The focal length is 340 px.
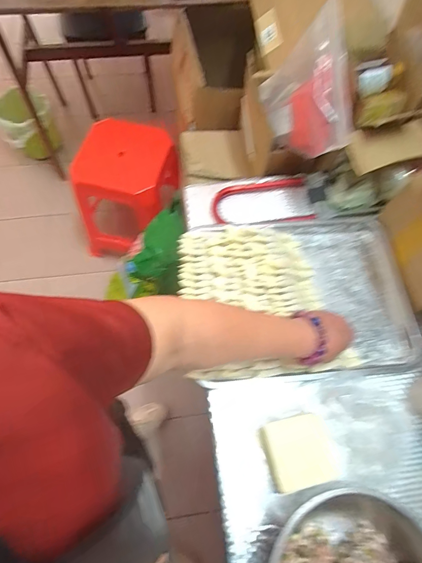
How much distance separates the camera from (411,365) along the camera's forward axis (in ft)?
1.899

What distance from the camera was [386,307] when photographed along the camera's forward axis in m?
0.628

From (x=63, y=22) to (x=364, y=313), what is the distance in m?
1.619

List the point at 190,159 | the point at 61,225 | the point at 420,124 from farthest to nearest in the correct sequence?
the point at 61,225 → the point at 190,159 → the point at 420,124

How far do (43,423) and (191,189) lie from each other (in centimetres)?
59.5

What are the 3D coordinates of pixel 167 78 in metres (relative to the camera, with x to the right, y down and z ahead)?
(-0.231, -1.069, 1.759)

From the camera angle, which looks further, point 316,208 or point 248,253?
point 316,208

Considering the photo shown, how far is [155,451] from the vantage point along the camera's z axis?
119.0 cm

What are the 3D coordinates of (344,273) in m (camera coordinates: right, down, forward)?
(0.259, -0.016, 0.652)

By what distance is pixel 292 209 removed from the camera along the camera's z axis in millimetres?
699

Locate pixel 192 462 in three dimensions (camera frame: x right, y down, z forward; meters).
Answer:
(-0.064, 0.640, 1.201)

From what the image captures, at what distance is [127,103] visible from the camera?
6.555 ft

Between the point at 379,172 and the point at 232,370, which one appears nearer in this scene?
the point at 232,370

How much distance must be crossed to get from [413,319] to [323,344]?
26.8cm

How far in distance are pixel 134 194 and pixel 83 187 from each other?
0.575 ft

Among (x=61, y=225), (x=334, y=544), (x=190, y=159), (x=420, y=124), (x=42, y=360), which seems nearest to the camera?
(x=42, y=360)

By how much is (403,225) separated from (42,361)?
642mm

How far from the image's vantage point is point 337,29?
0.547 m

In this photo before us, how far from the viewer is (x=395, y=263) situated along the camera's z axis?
0.656 meters

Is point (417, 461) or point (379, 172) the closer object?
point (417, 461)

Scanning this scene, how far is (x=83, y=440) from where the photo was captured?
196 mm

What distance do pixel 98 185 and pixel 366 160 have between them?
829 mm

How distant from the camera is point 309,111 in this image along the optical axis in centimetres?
58.9
